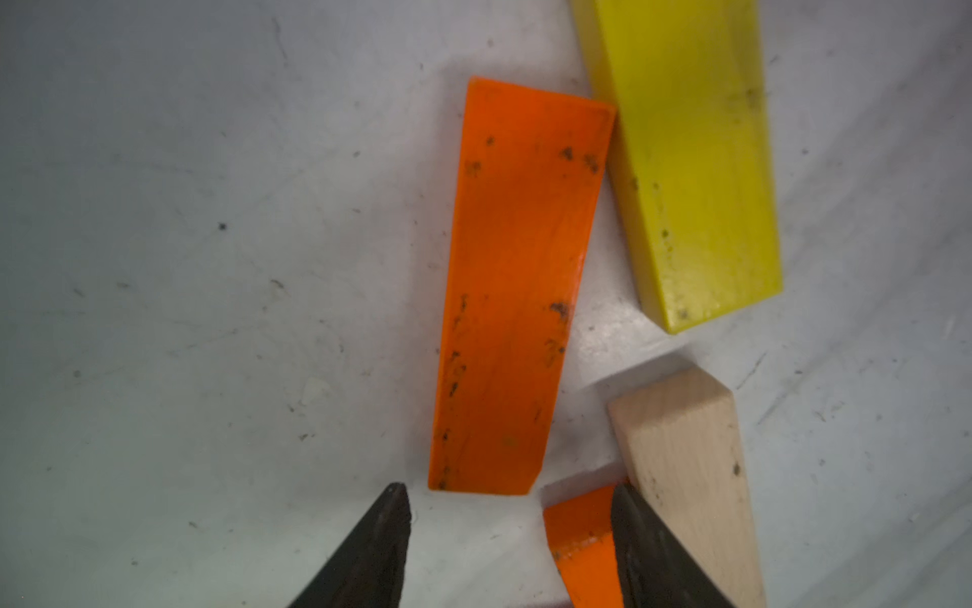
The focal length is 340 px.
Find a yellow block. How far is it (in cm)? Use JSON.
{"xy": [688, 158], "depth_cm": 6.9}
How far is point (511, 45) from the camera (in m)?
0.071
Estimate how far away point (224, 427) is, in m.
0.092
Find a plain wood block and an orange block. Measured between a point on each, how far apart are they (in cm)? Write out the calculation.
Plain wood block: at (688, 463), depth ≈ 9.1 cm
Orange block: at (515, 294), depth ≈ 7.6 cm
Offset across the image ≈ 6.2 cm
Depth offset = 9.1 - 7.6 = 1.5 cm
Distance = sqrt(offset across the image^2 + depth offset^2) = sqrt(6.2^2 + 1.5^2) = 6.4 cm
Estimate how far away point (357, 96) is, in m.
0.072
